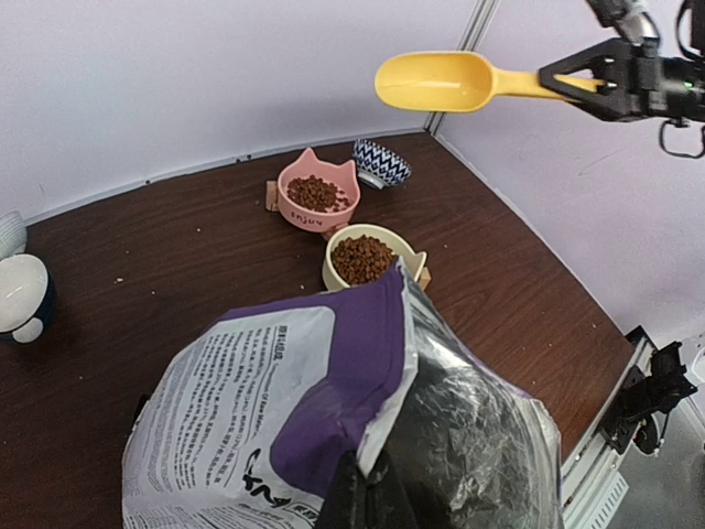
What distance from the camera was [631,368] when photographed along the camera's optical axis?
22.19 inches

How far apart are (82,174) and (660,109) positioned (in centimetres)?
74.1

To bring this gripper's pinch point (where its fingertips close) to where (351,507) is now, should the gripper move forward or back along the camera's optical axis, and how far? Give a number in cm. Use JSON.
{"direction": "back", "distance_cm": 2.8}

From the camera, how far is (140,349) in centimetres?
37.5

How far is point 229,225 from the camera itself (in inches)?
20.67

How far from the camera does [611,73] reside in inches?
8.84

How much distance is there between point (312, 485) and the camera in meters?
0.101

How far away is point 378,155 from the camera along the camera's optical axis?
0.588 m

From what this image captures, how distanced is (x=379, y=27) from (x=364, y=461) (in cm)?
72.6

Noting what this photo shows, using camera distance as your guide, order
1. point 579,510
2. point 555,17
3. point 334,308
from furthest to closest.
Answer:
point 555,17 > point 579,510 > point 334,308

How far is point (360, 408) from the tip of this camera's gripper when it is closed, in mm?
17

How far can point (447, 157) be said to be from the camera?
2.693 feet

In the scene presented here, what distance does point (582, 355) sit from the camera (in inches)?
21.76

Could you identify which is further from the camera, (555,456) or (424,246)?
(424,246)

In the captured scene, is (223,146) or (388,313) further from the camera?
(223,146)

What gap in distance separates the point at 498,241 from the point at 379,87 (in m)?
0.428

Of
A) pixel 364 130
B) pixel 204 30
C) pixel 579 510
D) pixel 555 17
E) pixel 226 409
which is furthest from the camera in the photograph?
pixel 364 130

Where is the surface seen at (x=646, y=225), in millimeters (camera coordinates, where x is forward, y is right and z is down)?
(575, 556, -99)

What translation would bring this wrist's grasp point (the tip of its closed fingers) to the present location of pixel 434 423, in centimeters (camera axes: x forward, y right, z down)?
(2.7, 2.4, -0.2)

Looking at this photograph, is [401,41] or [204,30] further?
[401,41]

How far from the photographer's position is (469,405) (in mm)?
131

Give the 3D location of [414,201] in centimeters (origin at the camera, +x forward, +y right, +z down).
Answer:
(67.8, 9.9, -13.9)

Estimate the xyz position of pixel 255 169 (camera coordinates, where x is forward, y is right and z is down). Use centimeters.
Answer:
(61.9, -18.9, -18.8)

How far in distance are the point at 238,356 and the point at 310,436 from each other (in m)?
0.079

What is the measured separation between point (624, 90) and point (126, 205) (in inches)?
25.29

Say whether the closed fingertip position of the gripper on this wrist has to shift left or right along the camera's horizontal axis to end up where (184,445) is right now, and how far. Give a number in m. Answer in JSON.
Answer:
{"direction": "left", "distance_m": 0.077}

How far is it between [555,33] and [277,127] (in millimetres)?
602
